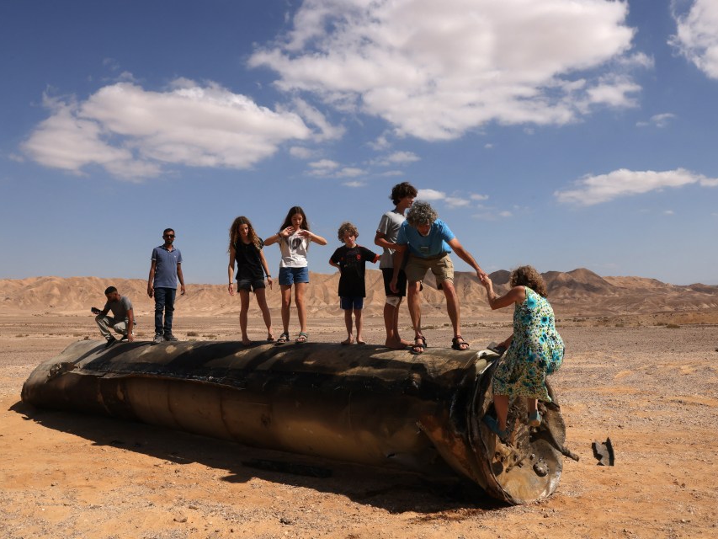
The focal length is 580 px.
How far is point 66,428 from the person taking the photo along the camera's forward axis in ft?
28.7

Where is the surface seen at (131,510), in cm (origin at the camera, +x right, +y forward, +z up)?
(-204, 525, -217)

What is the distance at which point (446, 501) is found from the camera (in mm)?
5313

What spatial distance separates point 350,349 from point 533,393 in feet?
7.09

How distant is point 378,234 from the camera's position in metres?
6.72

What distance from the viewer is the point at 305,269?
7.77 metres

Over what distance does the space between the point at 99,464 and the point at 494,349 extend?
4.79 meters

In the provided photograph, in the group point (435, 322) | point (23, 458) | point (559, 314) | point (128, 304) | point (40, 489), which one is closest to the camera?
point (40, 489)

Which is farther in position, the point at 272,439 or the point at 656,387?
the point at 656,387

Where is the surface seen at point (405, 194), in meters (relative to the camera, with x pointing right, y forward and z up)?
(0.55, 6.78, 0.87)

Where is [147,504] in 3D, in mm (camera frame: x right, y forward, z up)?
(-1954, 5407, -2171)

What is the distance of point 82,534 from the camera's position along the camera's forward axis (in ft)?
15.6

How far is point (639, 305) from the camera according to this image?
7236 cm

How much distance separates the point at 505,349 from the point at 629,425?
14.1 ft

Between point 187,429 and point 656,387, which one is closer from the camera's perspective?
point 187,429

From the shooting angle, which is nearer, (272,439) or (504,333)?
(272,439)

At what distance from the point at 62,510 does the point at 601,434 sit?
656cm

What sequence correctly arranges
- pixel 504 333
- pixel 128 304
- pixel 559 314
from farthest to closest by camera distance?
pixel 559 314 > pixel 504 333 > pixel 128 304

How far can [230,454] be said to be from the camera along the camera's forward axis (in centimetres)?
716

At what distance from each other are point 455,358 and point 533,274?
1.07 metres

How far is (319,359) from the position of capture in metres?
6.30

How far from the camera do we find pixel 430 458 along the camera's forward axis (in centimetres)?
528

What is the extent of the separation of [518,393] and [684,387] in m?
8.58
